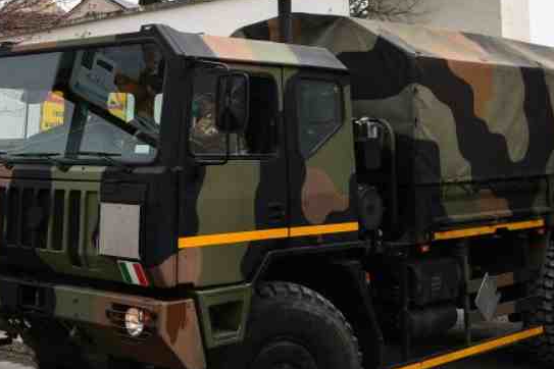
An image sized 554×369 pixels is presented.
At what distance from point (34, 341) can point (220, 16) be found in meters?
6.97

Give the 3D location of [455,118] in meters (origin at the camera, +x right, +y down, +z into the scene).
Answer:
(1.38, -0.51, 6.48)

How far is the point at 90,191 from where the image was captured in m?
4.95

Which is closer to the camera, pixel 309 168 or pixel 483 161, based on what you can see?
pixel 309 168

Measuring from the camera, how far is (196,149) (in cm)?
491

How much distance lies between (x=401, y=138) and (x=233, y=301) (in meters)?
1.93

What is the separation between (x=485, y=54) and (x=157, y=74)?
11.2ft

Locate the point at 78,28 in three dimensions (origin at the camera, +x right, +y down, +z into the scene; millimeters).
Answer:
(-2980, -2362, 12817)

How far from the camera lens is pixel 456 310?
6.72m

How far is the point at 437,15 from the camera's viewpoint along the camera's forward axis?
89.9ft

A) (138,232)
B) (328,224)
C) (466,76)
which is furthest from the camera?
(466,76)

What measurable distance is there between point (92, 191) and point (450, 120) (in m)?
2.85

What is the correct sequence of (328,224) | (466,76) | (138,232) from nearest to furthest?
(138,232) < (328,224) < (466,76)

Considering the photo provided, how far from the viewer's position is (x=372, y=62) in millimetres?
6326

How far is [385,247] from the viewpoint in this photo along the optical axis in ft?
19.8

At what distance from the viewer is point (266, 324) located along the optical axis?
5.08 metres

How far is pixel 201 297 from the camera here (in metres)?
4.79

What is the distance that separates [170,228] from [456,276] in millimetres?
2748

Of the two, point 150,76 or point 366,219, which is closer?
point 150,76

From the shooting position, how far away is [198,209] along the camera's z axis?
15.9ft

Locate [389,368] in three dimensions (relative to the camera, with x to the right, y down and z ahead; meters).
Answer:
(0.77, 1.25, 5.94)

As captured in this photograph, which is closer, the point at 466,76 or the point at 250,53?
the point at 250,53

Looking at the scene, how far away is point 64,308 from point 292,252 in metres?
1.36
